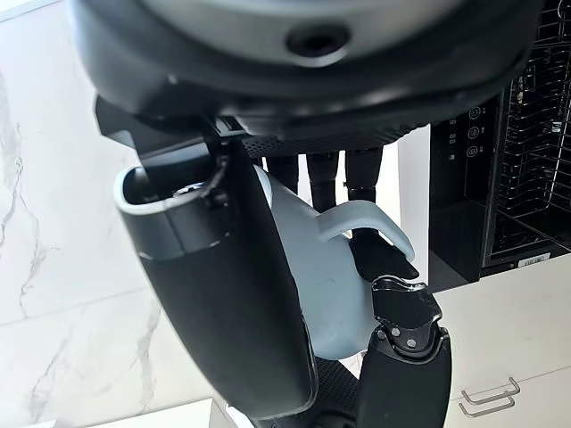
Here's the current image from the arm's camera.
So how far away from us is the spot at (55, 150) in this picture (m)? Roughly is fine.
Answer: 0.74 metres
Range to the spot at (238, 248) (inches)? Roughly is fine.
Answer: 3 inches
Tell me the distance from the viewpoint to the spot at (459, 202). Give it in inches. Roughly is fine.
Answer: 16 inches
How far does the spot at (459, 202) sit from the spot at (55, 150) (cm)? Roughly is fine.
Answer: 96 centimetres
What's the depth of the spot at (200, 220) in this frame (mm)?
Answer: 66 millimetres
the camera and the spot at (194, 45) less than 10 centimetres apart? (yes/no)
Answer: Yes
